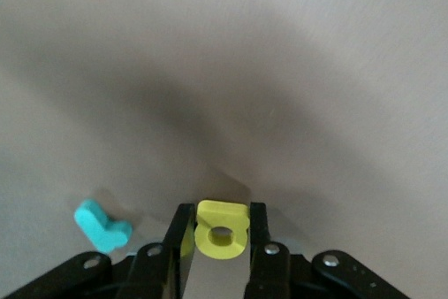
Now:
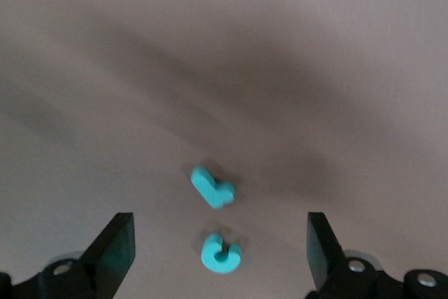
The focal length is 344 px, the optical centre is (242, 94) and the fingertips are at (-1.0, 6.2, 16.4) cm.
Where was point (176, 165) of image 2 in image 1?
[59, 197]
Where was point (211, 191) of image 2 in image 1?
[99, 231]
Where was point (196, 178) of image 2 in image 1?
[81, 213]
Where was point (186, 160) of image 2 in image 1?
[74, 191]
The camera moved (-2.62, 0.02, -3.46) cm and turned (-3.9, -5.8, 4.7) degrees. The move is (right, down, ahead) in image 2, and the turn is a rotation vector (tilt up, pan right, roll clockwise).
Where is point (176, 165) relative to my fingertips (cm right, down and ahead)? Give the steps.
In image 1: (59, 197)
Lens distortion: small
Without the rotation = (59, 197) rotated by (3.9, 5.8, -4.7) degrees = (112, 180)
Disparity in x = 112 − 176 = -64 px
Pixels from centre = 112 − 242 = -130 px
Depth = (focal length × move right − pixels from centre × move ahead) ÷ disparity = (344 × (-2.62) − (-130) × (-3.46)) ÷ (-64) = (-901.28 − 449.8) ÷ (-64) = -1351.08 ÷ (-64) = 21.1 cm
Right of the camera = (x − centre x) × depth ÷ focal length = (176 − 242) × 21.1 ÷ 344 = -4.0 cm
Down from the camera = (y − centre y) × depth ÷ focal length = (165 − 94) × 21.1 ÷ 344 = 4.4 cm
Offset = (right, down, depth) − fingertips = (-4.0, 4.4, 21.1) − (-1.0, 6.2, 16.4) = (-3.0, -1.8, 4.7) cm
Would closing now pinch that exact spot? no
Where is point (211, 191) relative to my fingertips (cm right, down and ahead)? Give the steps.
In image 1: (99, 231)
Lens distortion: small
Without the rotation = (99, 231) rotated by (3.9, 5.8, -4.7) degrees = (151, 210)
Disparity in x = 151 − 211 = -60 px
Pixels from centre = 151 − 242 = -91 px
Depth = (focal length × move right − pixels from centre × move ahead) ÷ disparity = (344 × (-2.62) − (-91) × (-3.46)) ÷ (-60) = (-901.28 − 314.86) ÷ (-60) = -1216.14 ÷ (-60) = 20.3 cm
Right of the camera = (x − centre x) × depth ÷ focal length = (211 − 242) × 20.3 ÷ 344 = -1.8 cm
Down from the camera = (y − centre y) × depth ÷ focal length = (191 − 94) × 20.3 ÷ 344 = 5.7 cm
Offset = (right, down, depth) − fingertips = (-1.8, 5.7, 20.3) − (-1.0, 6.2, 16.4) = (-0.8, -0.5, 3.9) cm
Would closing now pinch that exact spot? no
